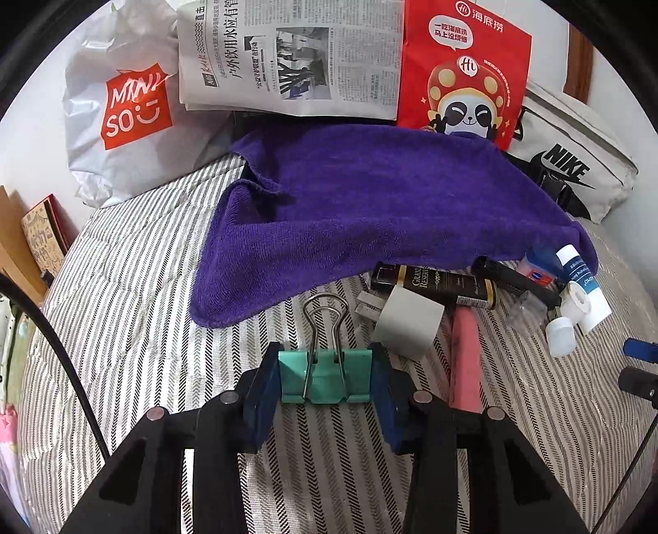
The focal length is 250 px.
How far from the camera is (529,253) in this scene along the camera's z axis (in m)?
0.14

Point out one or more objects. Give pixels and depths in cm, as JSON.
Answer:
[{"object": "purple towel", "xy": [370, 206], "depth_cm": 19.9}, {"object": "green clip", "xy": [325, 378], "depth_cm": 10.6}, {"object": "striped quilt", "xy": [136, 288], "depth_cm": 15.1}]

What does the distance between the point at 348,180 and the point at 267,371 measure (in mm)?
195

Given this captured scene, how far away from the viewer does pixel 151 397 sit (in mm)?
104

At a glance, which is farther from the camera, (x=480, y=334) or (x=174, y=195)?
(x=174, y=195)

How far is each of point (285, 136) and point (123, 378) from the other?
279mm

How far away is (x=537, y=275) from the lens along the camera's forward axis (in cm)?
13.8

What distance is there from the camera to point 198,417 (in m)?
0.06

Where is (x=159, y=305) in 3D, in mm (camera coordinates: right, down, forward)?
(-110, 14, 142)

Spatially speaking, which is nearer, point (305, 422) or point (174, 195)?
point (305, 422)

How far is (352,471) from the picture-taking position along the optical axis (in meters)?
0.09

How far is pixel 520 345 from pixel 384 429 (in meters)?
0.12

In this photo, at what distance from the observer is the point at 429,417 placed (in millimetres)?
64

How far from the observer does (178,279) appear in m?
0.15

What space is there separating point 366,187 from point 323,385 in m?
0.18

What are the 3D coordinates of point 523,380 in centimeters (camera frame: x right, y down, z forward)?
(12.0, 5.8, 10.9)

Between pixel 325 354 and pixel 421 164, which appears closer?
pixel 325 354

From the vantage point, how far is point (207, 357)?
0.12 metres
